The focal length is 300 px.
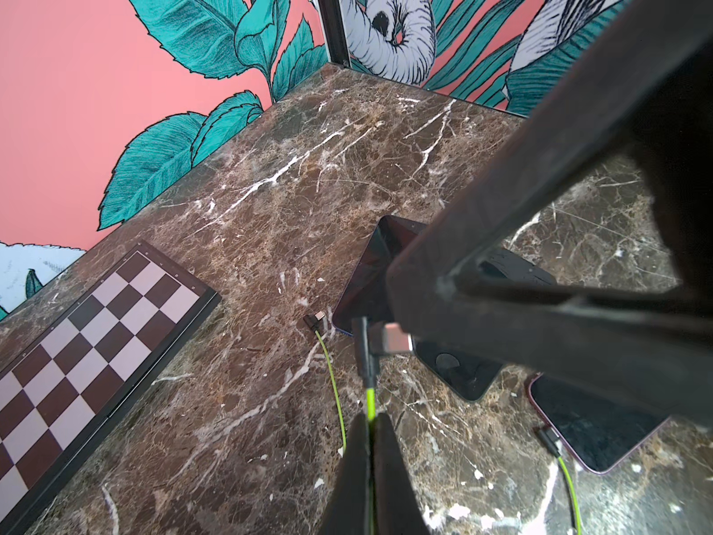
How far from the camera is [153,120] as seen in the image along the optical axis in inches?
18.87

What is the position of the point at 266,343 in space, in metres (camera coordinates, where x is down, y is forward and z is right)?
(0.075, 0.328, -0.095)

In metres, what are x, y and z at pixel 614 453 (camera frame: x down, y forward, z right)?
(0.130, 0.218, 0.194)

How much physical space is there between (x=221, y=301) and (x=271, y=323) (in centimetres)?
7.6

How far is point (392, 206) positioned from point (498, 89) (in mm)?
304

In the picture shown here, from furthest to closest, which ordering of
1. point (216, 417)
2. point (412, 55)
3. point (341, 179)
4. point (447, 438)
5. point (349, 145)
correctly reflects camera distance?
point (412, 55) → point (349, 145) → point (341, 179) → point (216, 417) → point (447, 438)

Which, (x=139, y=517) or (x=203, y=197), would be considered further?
(x=203, y=197)

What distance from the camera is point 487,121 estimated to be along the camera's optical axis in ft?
1.43

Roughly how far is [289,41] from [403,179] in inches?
15.64

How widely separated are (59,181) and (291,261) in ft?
1.14

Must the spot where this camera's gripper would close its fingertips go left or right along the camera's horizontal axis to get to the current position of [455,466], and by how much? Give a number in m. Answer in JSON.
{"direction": "right", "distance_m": 0.074}

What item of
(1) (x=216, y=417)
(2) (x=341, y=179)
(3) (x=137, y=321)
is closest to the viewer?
(1) (x=216, y=417)

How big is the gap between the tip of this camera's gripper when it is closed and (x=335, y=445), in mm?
197

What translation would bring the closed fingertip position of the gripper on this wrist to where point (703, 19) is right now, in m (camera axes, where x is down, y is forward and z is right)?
(-0.074, -0.065, 0.034)

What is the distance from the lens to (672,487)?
20.7 centimetres

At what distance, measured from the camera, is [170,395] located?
12.62 inches

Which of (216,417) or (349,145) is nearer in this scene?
(216,417)

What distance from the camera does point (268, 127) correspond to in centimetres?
53.5

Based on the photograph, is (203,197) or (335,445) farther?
(203,197)

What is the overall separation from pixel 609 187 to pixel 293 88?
1.793ft

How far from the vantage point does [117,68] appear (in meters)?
0.42

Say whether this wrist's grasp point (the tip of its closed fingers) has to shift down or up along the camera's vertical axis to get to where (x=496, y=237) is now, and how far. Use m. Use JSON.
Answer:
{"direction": "up", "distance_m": 0.054}

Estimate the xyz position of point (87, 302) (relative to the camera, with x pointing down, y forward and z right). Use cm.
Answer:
(3.8, 36.6, -31.0)

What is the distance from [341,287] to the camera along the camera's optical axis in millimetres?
345

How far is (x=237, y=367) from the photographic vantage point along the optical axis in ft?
1.05

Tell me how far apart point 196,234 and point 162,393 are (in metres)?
0.20

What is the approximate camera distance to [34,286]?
46.3 cm
